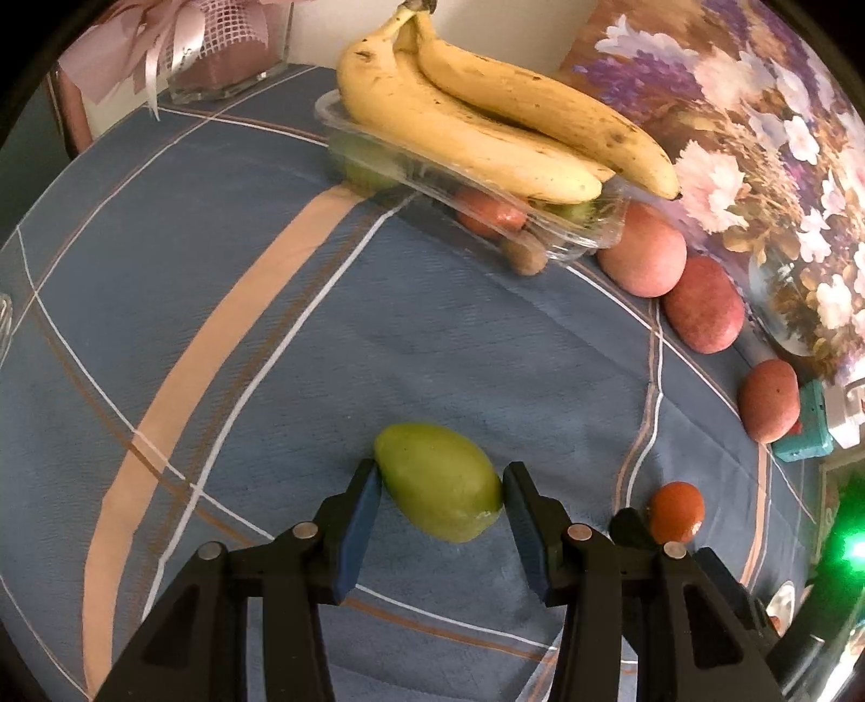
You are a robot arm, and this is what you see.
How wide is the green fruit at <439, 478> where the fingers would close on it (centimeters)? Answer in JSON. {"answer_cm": 3.4}
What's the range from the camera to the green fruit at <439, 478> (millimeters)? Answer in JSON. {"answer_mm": 102}
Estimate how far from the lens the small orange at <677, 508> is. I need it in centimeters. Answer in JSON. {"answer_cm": 13.7}
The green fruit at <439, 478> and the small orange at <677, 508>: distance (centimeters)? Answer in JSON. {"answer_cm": 14.0}
